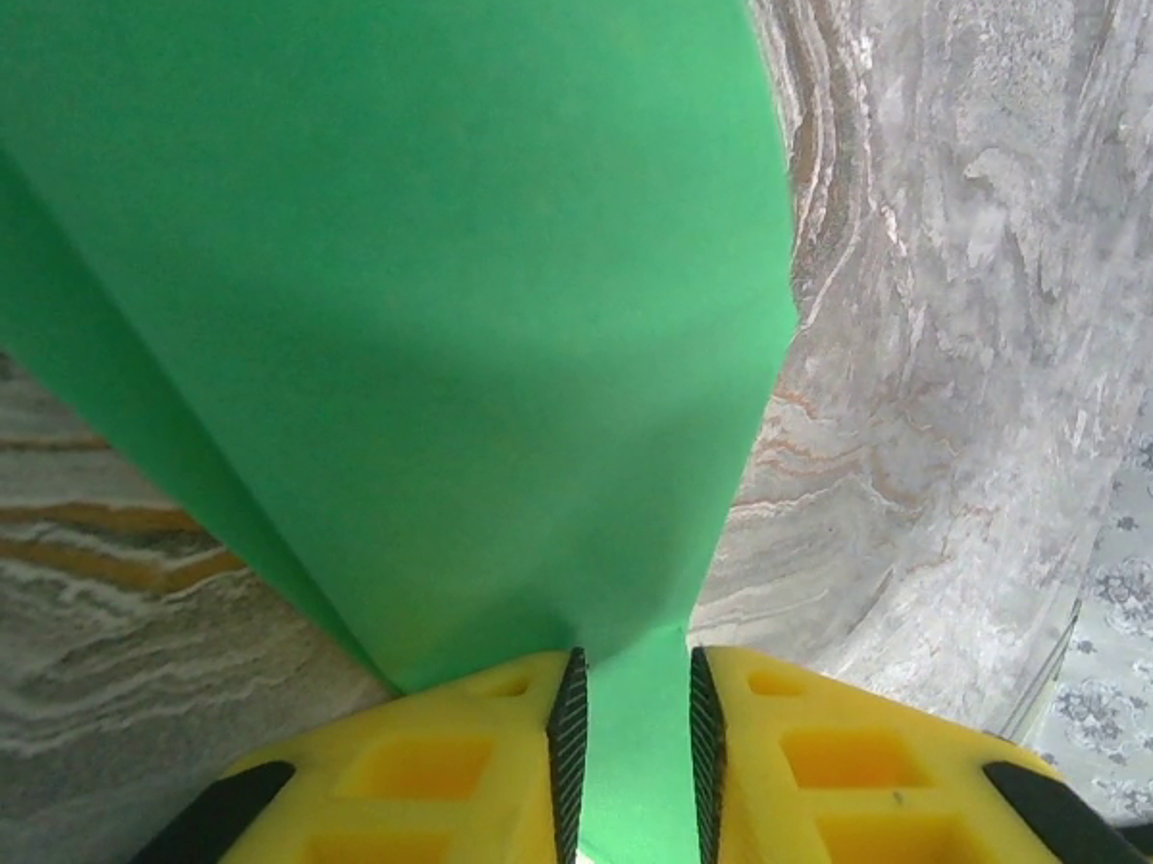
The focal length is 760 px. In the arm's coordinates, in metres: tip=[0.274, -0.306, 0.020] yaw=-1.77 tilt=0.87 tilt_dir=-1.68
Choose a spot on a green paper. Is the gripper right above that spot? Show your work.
Green paper: at (395, 243)
Going straight down, the gripper lands at: (610, 671)
Error right in the image ≈ -0.025 m
Error up in the image ≈ 0.058 m
Image right, in the arm's axes = (cos(yaw), sin(yaw)) = (cos(-1.77), sin(-1.77)) = (-0.198, -0.980)
Image up, in the arm's axes = (-sin(yaw), cos(yaw)) = (0.980, -0.198)
Move = error right × image right + error up × image up = -0.025 × (-0.198, -0.980) + 0.058 × (0.980, -0.198) = (0.062, 0.013) m
New position = tip + move = (0.274, -0.306) + (0.062, 0.013) = (0.336, -0.293) m
Distance to move = √(0.062² + 0.013²) = 0.063 m
Lined up (within 0.02 m)? 0.063 ≥ 0.02, so no
